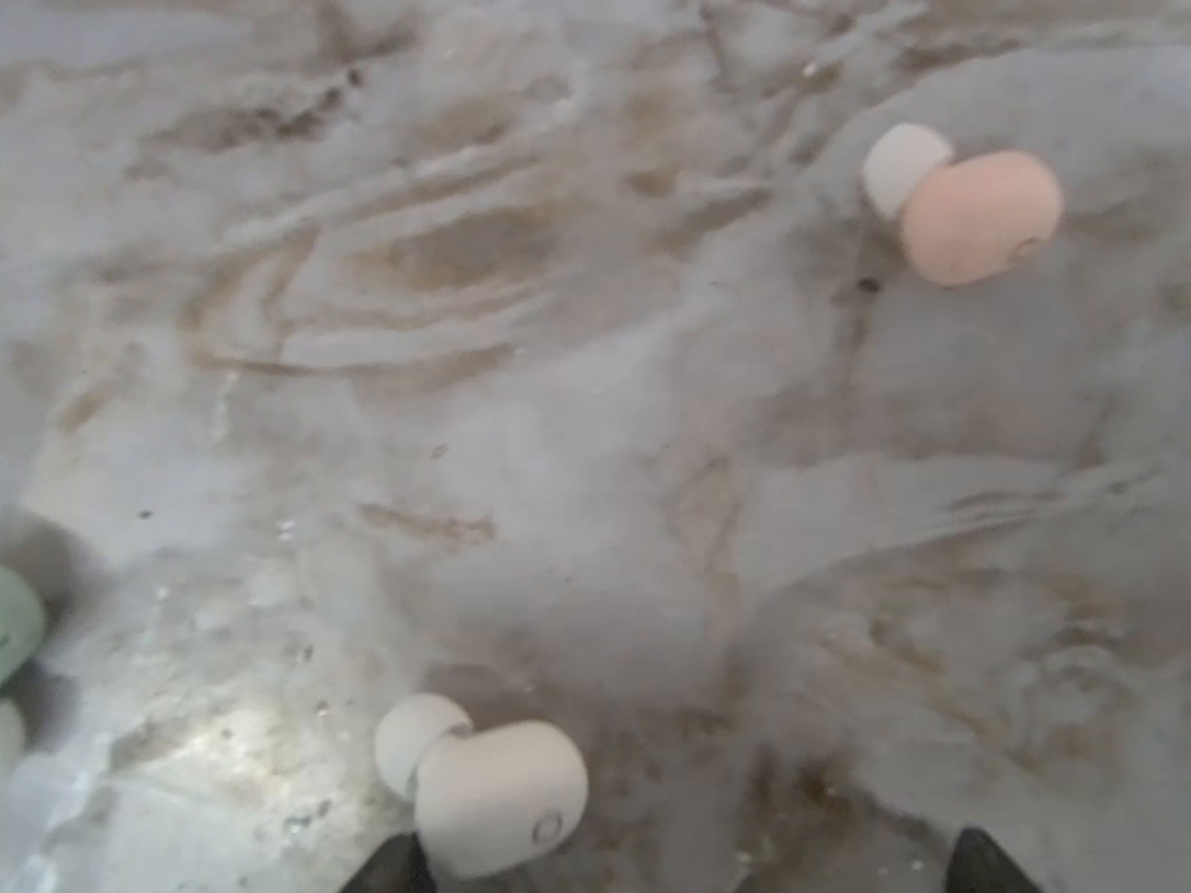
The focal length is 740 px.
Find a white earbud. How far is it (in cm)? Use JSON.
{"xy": [496, 786], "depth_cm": 9.7}
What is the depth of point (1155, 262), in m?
0.12
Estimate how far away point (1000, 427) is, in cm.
11.3
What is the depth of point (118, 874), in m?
0.10
